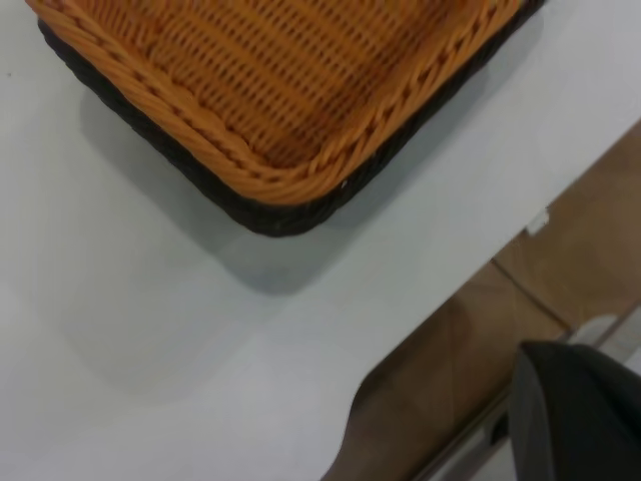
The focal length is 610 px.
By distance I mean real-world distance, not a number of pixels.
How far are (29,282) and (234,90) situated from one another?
0.176 meters

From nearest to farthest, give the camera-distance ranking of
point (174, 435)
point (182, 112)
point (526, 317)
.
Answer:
1. point (182, 112)
2. point (174, 435)
3. point (526, 317)

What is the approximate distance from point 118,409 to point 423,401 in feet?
2.641

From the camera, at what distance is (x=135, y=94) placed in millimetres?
270

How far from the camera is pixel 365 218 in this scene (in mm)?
411

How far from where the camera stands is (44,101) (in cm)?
42.4

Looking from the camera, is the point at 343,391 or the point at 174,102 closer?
the point at 174,102

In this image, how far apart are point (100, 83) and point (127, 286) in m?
0.132

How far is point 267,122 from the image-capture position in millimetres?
361

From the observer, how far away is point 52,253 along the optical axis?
1.292ft

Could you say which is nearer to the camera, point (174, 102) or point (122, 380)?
point (174, 102)

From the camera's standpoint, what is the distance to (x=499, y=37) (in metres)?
0.337

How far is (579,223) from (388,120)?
105.4 cm

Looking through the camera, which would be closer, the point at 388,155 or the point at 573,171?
the point at 388,155

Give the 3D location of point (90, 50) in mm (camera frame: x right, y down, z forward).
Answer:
(-105, -87, 275)

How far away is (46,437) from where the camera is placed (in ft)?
1.185

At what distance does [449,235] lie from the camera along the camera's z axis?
0.411 m

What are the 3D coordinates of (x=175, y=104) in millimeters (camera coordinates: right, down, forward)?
(-66, -63, 270)

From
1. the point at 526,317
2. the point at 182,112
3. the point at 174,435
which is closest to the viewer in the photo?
the point at 182,112

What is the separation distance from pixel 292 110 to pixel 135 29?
4.11 inches

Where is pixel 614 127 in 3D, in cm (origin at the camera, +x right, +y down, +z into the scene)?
(20.3, -8.5, 43.9)

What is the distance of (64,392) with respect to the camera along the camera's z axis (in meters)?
0.369

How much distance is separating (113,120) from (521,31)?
0.986 ft
